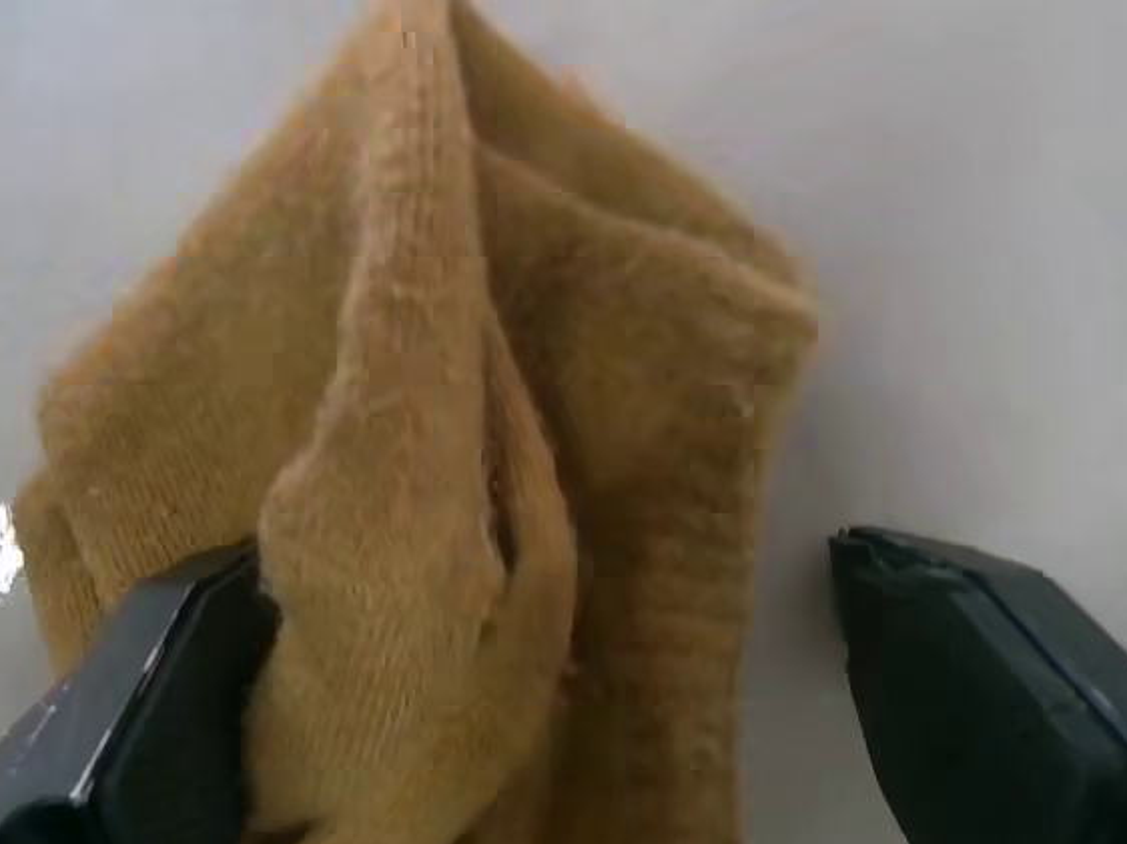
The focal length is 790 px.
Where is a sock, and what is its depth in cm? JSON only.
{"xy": [456, 502], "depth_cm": 6.9}
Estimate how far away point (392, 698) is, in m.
0.069
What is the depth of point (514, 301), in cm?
8.6
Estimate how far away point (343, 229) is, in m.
0.079
